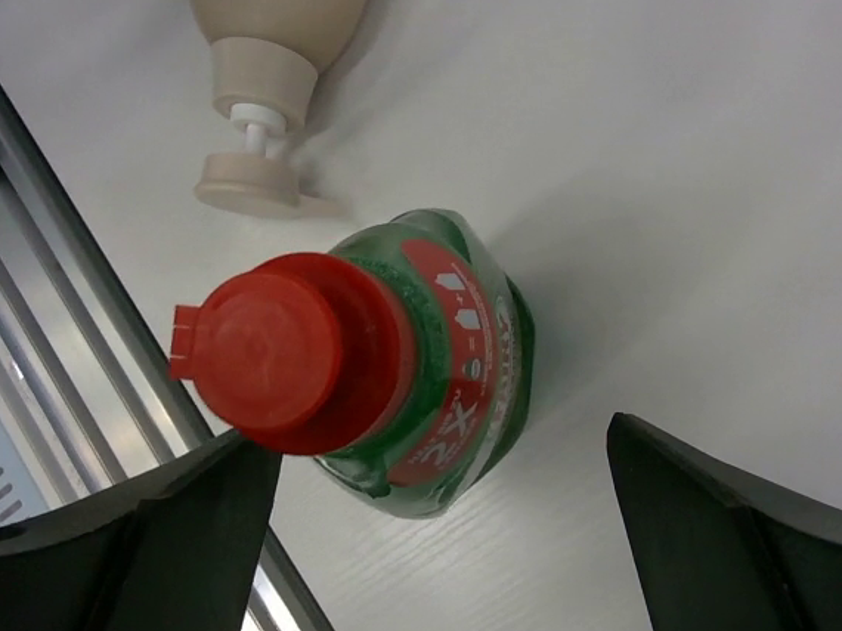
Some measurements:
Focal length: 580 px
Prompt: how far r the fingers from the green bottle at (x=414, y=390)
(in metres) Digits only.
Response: 0.058

